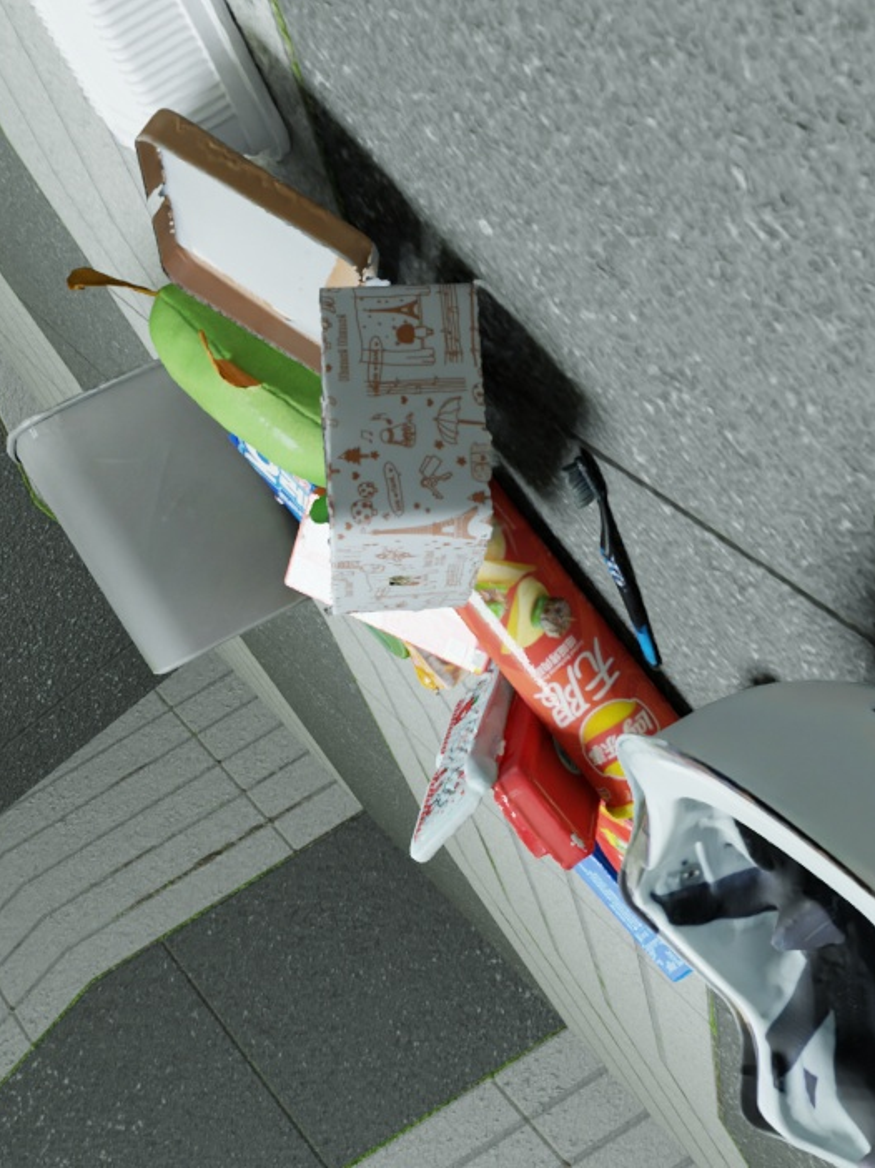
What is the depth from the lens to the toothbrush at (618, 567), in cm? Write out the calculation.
Edges: (573, 454), (661, 661)
Physical size across the view ≈ 12.1 cm
Size in pixels = √((661 - 573)² + (661 - 454)²) = 225 px
Focal length ≈ 1530 px
Depth = focal length · physical size / size in pixels = 1530 · 12.1 / 225 = 82.3 cm
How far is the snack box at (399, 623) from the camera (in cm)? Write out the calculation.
Edges: (290, 554), (489, 660)
Physical size across the view ≈ 15.0 cm
Size in pixels = √((489 - 290)² + (660 - 554)²) = 225 px
Depth = focal length · physical size / size in pixels = 1530 · 15.0 / 225 = 102.0 cm
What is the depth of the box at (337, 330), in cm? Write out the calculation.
Edges: (168, 109), (424, 608)
Physical size across the view ≈ 29.1 cm
Size in pixels = √((424 - 168)² + (608 - 109)²) = 561 px
Depth = focal length · physical size / size in pixels = 1530 · 29.1 / 561 = 79.4 cm
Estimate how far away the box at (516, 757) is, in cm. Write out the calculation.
Edges: (482, 674), (572, 868)
Physical size across the view ≈ 13.7 cm
Size in pixels = √((572 - 482)² + (868 - 674)²) = 214 px
Depth = focal length · physical size / size in pixels = 1530 · 13.7 / 214 = 97.9 cm
